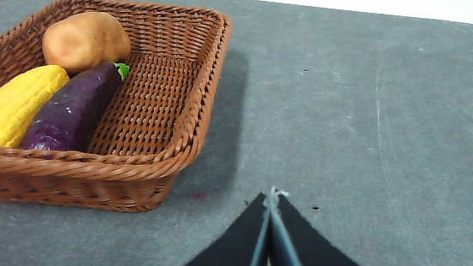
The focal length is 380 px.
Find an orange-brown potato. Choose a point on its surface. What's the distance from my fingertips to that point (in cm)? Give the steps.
Where the fingertips would meet: at (274, 201), depth ≈ 13.4 cm
Orange-brown potato: at (85, 39), depth ≈ 35.4 cm
Forward = object depth - fingertip depth = 35.4 - 13.4 = 22.0 cm
Right of the fingertips ≈ -17.3 cm
Down from the fingertips ≈ -10.6 cm
Total distance = √(forward² + right² + down²) = √(22.0² + (-17.3)² + (-10.6)²) = 29.9 cm
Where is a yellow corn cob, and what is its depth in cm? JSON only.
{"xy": [21, 100], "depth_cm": 28.1}
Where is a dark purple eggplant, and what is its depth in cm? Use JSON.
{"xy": [73, 108], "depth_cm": 28.0}
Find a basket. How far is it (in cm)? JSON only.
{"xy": [157, 106], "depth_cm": 37.0}
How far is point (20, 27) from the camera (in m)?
0.357
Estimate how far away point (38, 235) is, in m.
0.250
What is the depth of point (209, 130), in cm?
36.6
